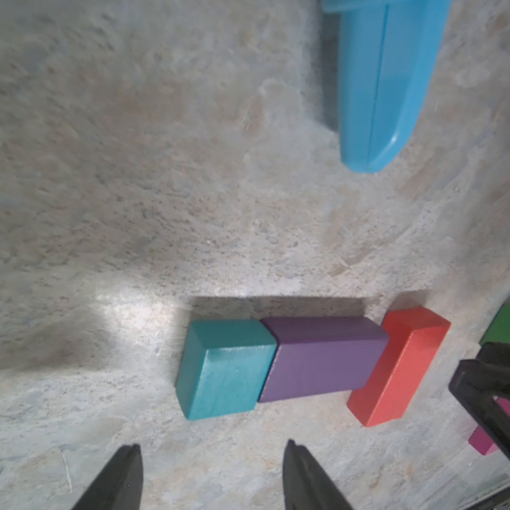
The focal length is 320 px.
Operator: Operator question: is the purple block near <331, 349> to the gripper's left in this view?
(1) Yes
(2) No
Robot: (2) No
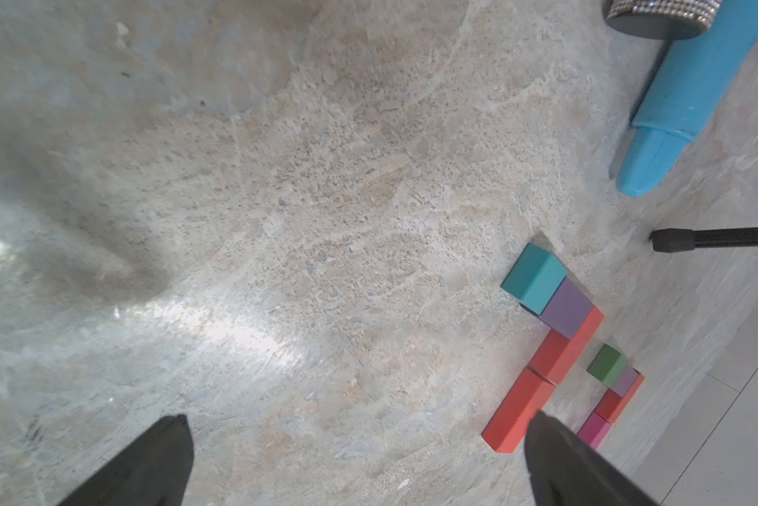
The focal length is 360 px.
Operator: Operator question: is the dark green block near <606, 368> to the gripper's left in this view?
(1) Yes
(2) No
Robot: (2) No
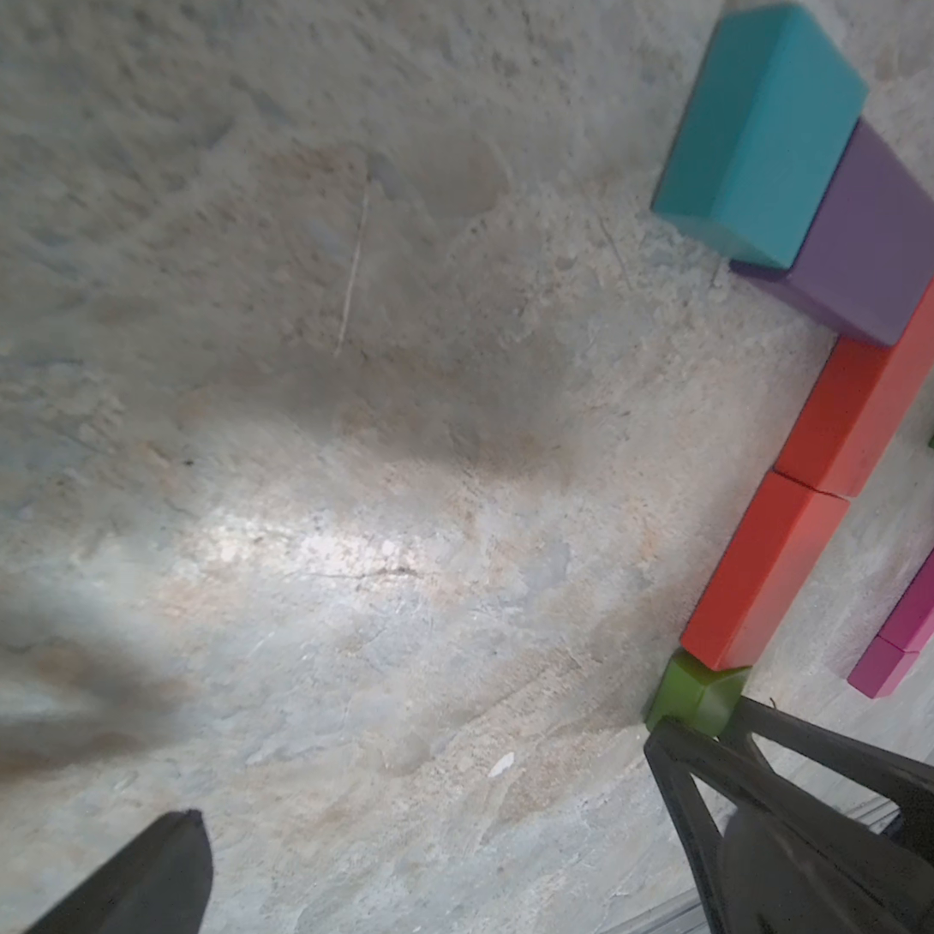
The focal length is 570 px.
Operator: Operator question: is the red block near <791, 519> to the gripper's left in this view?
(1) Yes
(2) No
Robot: (2) No
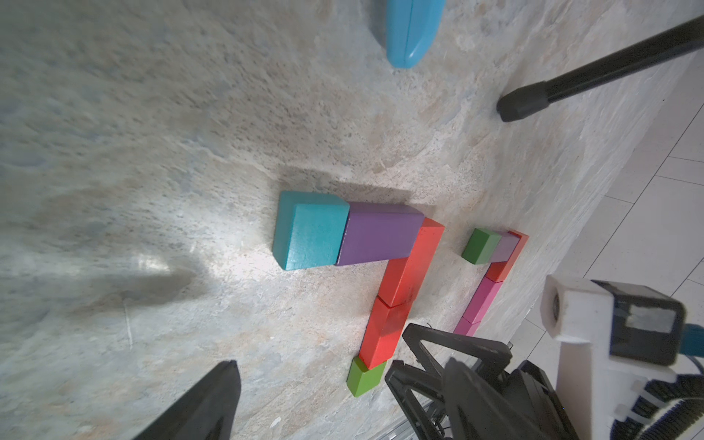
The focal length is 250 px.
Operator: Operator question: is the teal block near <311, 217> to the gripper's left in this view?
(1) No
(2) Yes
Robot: (2) Yes
